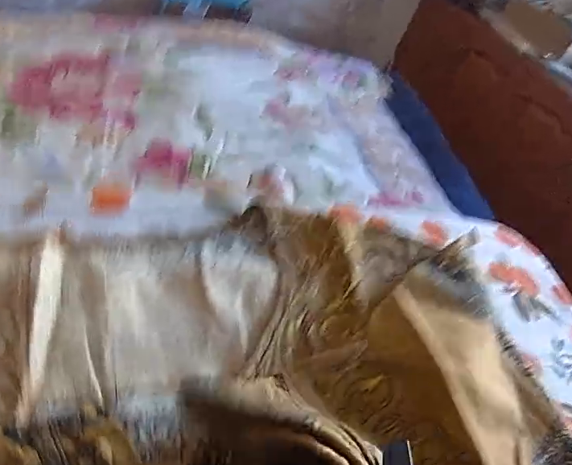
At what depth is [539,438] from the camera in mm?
188

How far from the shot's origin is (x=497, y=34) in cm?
152.2

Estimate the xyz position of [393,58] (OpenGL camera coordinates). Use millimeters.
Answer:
(433, 769, -2037)

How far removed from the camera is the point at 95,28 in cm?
101.1

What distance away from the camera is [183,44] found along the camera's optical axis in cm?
104.4

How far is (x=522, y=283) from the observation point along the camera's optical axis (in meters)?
0.30

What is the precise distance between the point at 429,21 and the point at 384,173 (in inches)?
50.54

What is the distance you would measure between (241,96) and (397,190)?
1.125 ft

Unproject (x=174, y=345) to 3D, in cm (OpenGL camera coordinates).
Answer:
(-4.5, -4.2, -18.8)

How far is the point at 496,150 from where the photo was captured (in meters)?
1.51

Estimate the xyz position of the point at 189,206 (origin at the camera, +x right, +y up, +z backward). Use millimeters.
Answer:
(-49, 14, -252)

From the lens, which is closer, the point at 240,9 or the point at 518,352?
the point at 518,352

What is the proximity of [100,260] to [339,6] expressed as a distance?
1874 mm

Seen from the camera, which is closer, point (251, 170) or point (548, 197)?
point (251, 170)

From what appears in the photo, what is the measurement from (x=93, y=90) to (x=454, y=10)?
57.08 inches

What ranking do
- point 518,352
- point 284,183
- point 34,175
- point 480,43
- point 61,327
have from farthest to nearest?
1. point 480,43
2. point 284,183
3. point 34,175
4. point 518,352
5. point 61,327

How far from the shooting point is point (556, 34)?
1396mm

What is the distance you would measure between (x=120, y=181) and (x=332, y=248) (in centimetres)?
45.7

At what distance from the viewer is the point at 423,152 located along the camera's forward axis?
1024 millimetres

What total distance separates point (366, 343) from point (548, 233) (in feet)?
4.33

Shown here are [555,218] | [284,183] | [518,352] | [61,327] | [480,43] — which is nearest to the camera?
[61,327]

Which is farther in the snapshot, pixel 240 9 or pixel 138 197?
pixel 240 9

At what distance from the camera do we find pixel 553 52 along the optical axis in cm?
139.4
